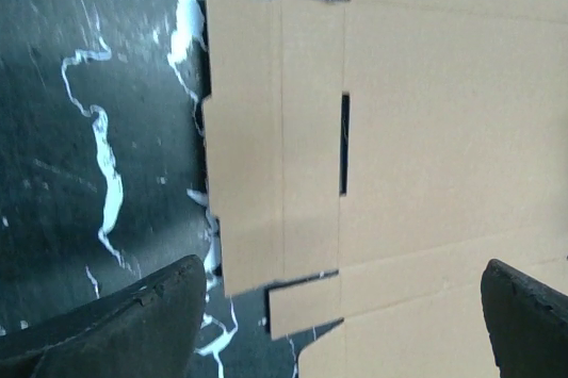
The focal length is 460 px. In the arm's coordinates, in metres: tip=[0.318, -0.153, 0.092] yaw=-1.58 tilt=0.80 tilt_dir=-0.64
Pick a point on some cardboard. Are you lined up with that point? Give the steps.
Cardboard: pixel (474, 71)
Spot straight below the gripper: (258, 212)
Offset right in the image ≈ 0.128 m
Offset up in the image ≈ 0.064 m
Image right, in the arm's axes = (cos(yaw), sin(yaw)) = (cos(-1.58), sin(-1.58)) = (-0.009, -1.000)
Image up, in the arm's axes = (-sin(yaw), cos(yaw)) = (1.000, -0.009)
Move = offset right × image right + offset up × image up = 0.128 × (-0.009, -1.000) + 0.064 × (1.000, -0.009) = (0.063, -0.129) m
New position = tip + move = (0.318, -0.153) + (0.063, -0.129) = (0.381, -0.282) m
Length of the move = √(0.063² + (-0.129)²) = 0.144 m
Lined up (within 0.02 m)? 0.144 ≥ 0.02, so no
